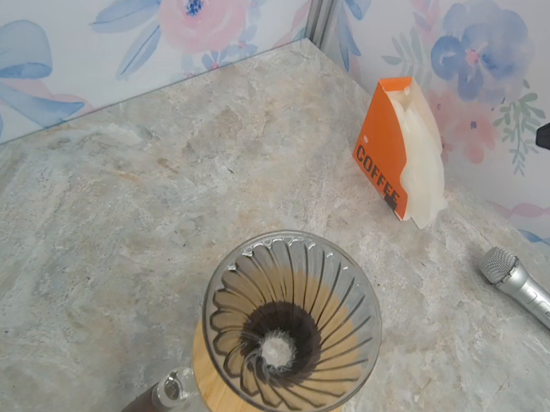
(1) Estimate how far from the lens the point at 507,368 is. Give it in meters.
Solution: The point at 507,368 sits about 0.412 m away.
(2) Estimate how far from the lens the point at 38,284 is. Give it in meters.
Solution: The point at 38,284 sits about 0.394 m away.
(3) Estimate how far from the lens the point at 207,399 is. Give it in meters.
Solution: The point at 207,399 sits about 0.243 m away.
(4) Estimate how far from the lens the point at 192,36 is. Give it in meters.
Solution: The point at 192,36 sits about 0.576 m away.
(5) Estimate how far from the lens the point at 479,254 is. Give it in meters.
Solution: The point at 479,254 sits about 0.505 m away.
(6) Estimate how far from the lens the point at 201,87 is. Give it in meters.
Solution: The point at 201,87 sits about 0.585 m away.
